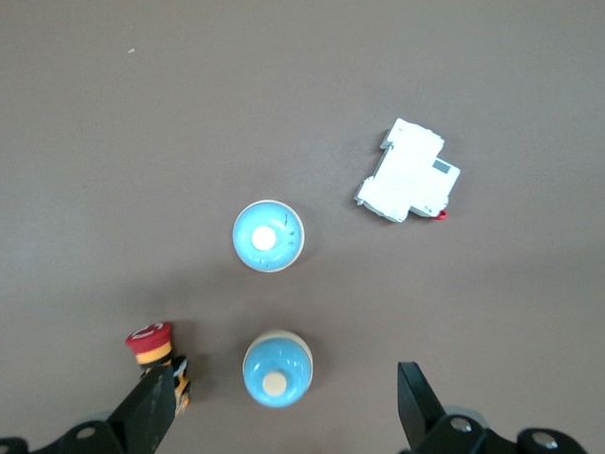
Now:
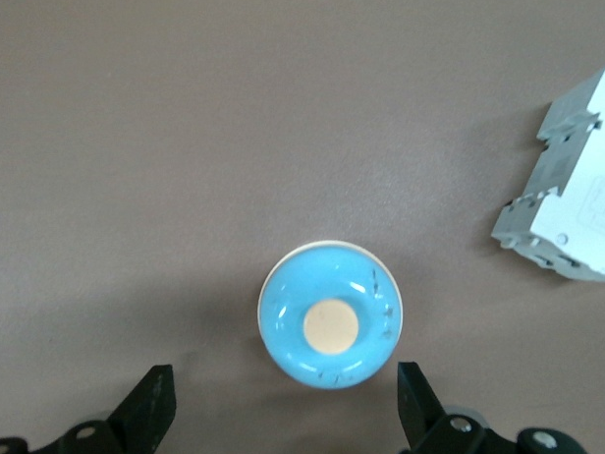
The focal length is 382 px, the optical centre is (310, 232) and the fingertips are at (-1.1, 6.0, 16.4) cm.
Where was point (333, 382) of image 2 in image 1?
[266, 265]
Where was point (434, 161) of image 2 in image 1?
[326, 159]
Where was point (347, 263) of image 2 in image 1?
[272, 210]
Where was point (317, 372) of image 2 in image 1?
[258, 260]
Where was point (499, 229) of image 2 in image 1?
[356, 195]
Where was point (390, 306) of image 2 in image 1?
[293, 230]
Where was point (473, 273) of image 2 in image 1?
[344, 218]
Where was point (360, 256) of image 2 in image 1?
[280, 207]
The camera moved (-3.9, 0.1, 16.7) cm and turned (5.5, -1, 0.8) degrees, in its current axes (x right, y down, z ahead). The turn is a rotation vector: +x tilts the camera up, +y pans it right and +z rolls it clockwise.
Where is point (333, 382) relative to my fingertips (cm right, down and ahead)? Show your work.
Same point in image 1: (266, 265)
Lens distortion: small
Corrected for the turn = (266, 265) rotated by (-5.5, 1, -0.8) degrees = (273, 303)
Disparity in y = 303 - 382 = -79 px
Pixels from centre = 303 - 232 = 71 px
Depth = (focal length * move down - pixels from centre * move ahead) / disparity = (382 * 0.1 - 71 * 16.7) / (-79) = (38.2 - 1185.7) / (-79) = -1147.5 / (-79) = 14.5 cm
Right of the camera = (x - centre x) * depth / focal length = (333 - 310) * 14.5 / 382 = 0.9 cm
Down from the camera = (y - centre y) * depth / focal length = (382 - 232) * 14.5 / 382 = 5.7 cm
From the fingertips = (right, down, depth) - fingertips = (0.9, 5.7, 14.5) - (-1.1, 6.0, 16.4) = (2.0, -0.3, -1.9) cm
Between the fingers? yes
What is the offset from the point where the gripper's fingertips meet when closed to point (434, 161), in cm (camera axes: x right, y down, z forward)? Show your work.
Same point in image 1: (326, 159)
Lens distortion: small
Corrected for the turn = (326, 159) rotated by (-5.5, 1, -0.8) degrees = (332, 196)
Disparity in x = 332 - 434 = -102 px
Pixels from centre = 332 - 310 = 22 px
Depth = (focal length * move right - pixels from centre * move ahead) / disparity = (382 * (-3.9) - 22 * 16.7) / (-102) = (-1489.8 - 367.4) / (-102) = -1857.2 / (-102) = 18.2 cm
Right of the camera = (x - centre x) * depth / focal length = (434 - 310) * 18.2 / 382 = 5.9 cm
Down from the camera = (y - centre y) * depth / focal length = (161 - 232) * 18.2 / 382 = -3.4 cm
From the fingertips = (right, down, depth) - fingertips = (5.9, -3.4, 18.2) - (-1.1, 6.0, 16.4) = (7.0, -9.4, 1.8) cm
Between the fingers? no
